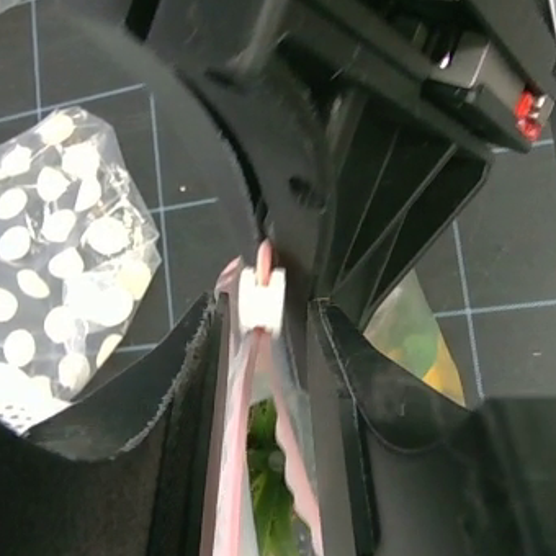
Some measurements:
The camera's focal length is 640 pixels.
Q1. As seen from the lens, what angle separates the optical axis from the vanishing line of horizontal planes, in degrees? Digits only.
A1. 72

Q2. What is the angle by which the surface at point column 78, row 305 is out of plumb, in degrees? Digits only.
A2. 68

